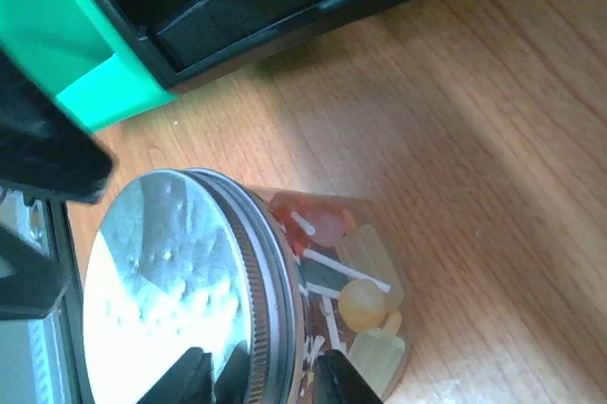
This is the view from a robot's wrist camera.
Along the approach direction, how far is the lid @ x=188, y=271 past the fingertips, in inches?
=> Roughly 0.8 inches
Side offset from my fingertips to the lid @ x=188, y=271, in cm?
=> Left by 1.9 centimetres
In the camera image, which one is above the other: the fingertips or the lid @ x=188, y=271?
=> The lid @ x=188, y=271
